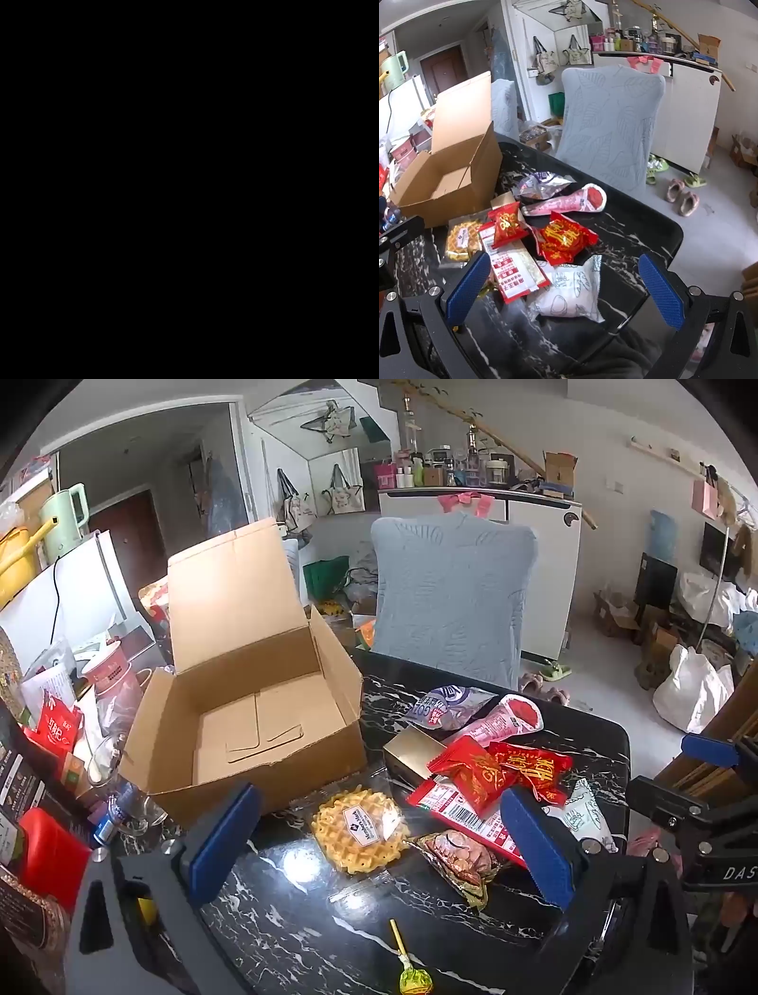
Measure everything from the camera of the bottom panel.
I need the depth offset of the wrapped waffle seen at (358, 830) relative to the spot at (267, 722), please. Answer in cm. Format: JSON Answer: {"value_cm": -15.9}
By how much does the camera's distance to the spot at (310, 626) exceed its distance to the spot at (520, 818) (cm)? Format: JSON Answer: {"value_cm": 33.6}
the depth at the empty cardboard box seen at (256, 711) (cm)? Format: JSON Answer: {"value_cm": 41.6}
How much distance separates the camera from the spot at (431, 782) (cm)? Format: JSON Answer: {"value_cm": 24.5}
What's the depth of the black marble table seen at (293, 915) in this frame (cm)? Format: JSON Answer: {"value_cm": 20.2}
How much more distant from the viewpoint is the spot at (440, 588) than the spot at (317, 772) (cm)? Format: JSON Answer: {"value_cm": 41.3}
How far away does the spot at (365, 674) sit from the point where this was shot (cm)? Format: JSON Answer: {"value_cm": 46.2}
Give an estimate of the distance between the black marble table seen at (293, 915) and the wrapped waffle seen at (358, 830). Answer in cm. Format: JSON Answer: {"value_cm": 10.5}
